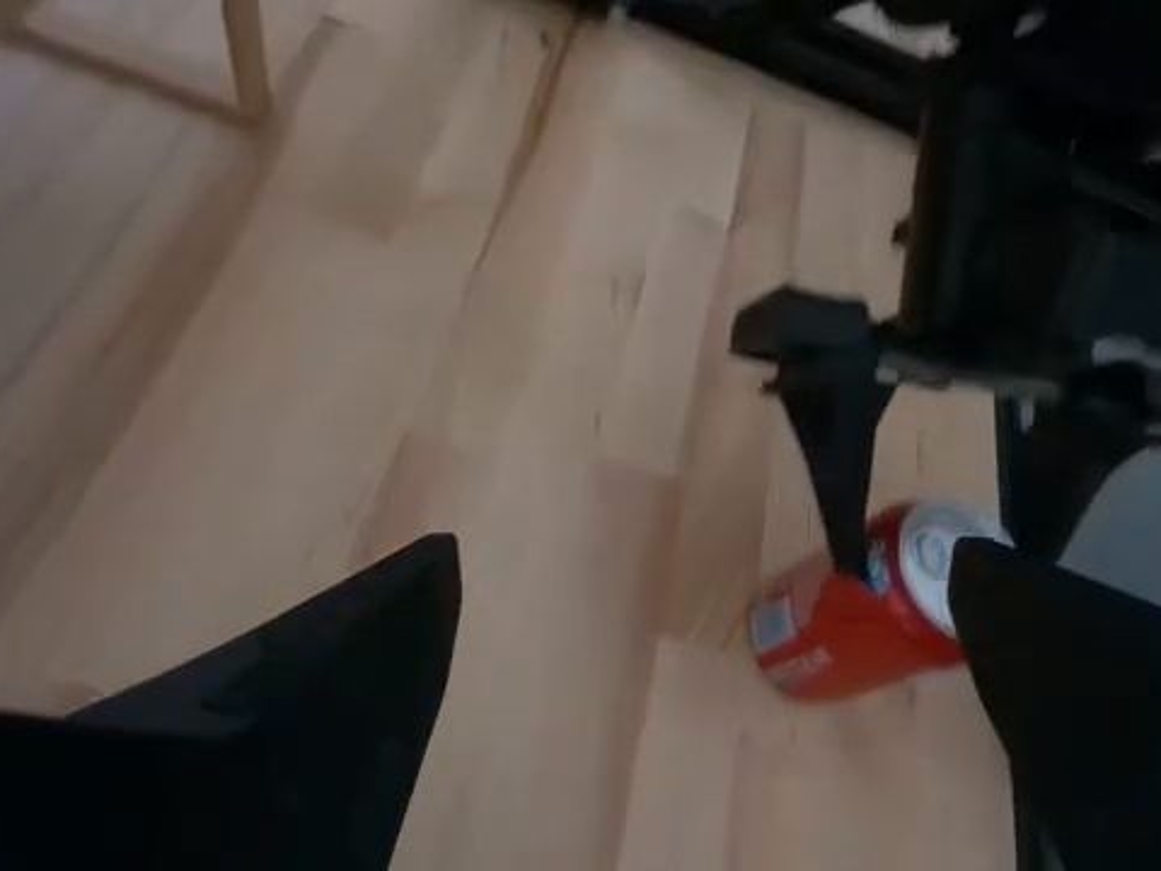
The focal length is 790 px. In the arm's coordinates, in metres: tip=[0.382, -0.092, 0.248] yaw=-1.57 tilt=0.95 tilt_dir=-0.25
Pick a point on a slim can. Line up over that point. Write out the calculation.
Slim can: pixel (852, 632)
Going straight down, the gripper lands at: (469, 804)
Error right in the picture ≈ 0.128 m
Error up in the picture ≈ 0.056 m
Picture right, in the arm's axes = (cos(yaw), sin(yaw)) = (cos(-1.57), sin(-1.57)) = (0.001, -1.000)
Picture up, in the arm's axes = (-sin(yaw), cos(yaw)) = (1.000, 0.001)
Move = error right * picture right + error up * picture up = 0.128 * (0.001, -1.000) + 0.056 * (1.000, 0.001) = (0.056, -0.128) m
Target = tip + move = (0.382, -0.092) + (0.056, -0.128) = (0.438, -0.220) m
Length of the move = sqrt(0.056^2 + (-0.128)^2) = 0.140 m
Lined up to begin with (within 0.02 m)? 0.140 >= 0.02, so no
